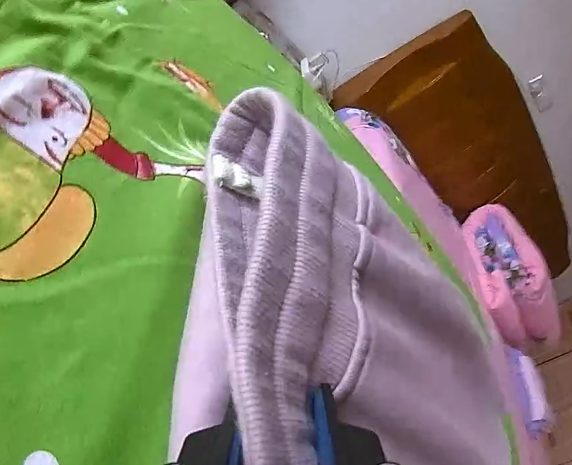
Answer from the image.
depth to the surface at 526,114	1.56 m
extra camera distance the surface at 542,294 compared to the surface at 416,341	1.27 m
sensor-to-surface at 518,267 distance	1.45 m
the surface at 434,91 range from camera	1.46 m
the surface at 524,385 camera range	1.46 m
